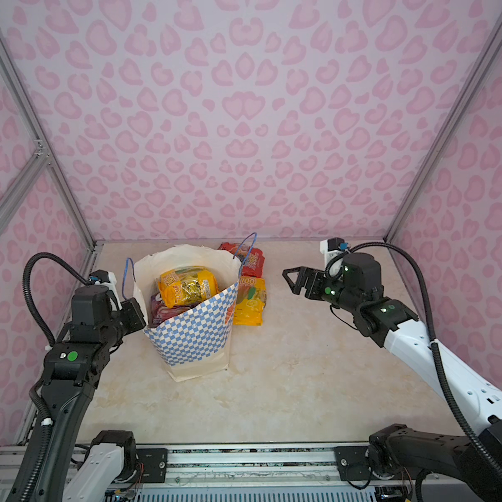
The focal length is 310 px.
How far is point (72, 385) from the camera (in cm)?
45.8
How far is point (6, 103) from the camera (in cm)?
80.3
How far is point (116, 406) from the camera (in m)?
0.841
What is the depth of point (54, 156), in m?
0.962
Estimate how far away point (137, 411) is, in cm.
83.3
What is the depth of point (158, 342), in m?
0.713
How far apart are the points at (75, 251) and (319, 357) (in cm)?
92.8
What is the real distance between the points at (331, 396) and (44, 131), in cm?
111.1
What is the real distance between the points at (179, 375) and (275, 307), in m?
0.384
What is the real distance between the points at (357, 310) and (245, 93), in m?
0.655
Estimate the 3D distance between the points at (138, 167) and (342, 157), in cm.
66.2
